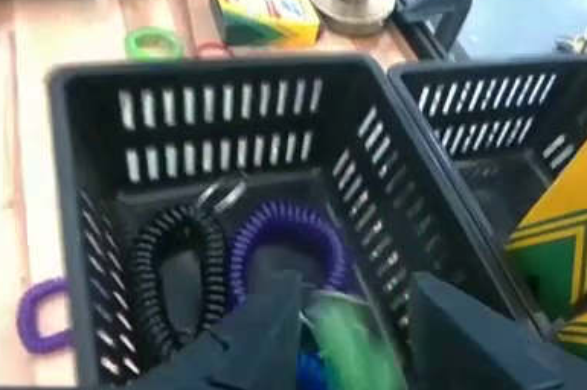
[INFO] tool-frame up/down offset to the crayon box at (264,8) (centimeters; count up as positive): 7
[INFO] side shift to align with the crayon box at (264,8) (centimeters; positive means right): -6
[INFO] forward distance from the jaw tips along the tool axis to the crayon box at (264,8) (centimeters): 43
